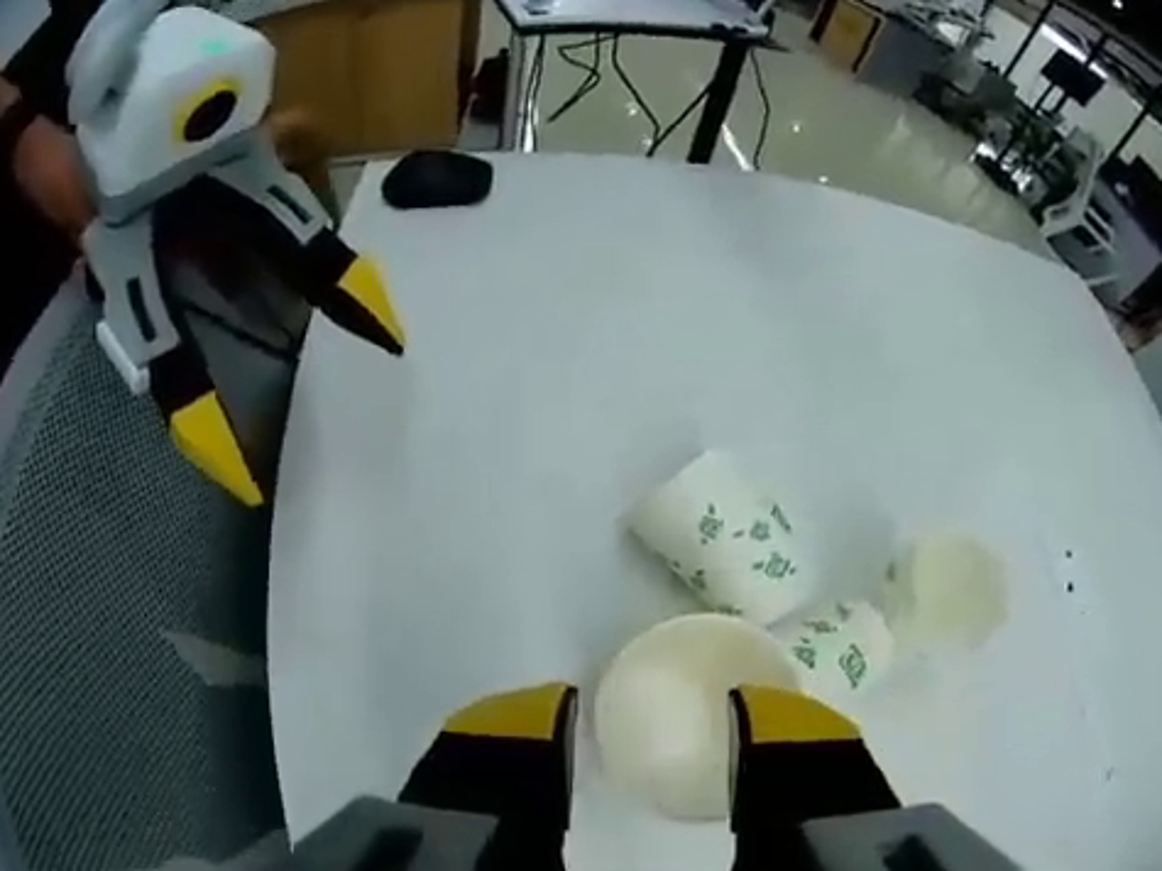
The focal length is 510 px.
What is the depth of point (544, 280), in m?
0.360
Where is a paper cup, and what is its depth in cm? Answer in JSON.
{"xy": [730, 539], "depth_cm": 22.5}
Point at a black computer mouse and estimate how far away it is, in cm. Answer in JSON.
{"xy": [431, 177], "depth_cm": 36.3}
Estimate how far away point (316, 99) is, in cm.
115.1
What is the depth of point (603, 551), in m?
0.272
